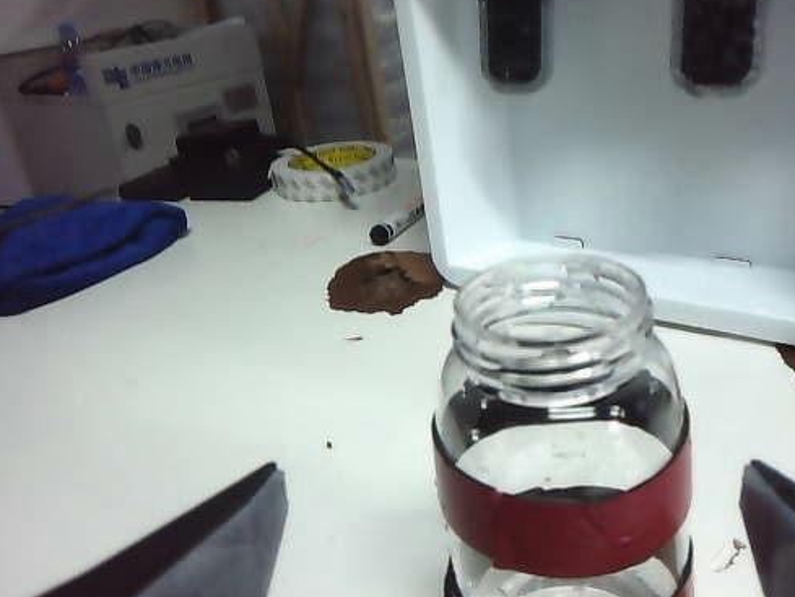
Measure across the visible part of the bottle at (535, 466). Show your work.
Physical size ~ 6.0 cm
Endpoints: (436, 466), (690, 466)
Size in the image = 690 - 436 = 254 px
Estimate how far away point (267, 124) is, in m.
2.059
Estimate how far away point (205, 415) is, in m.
0.373
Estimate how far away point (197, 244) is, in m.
0.612
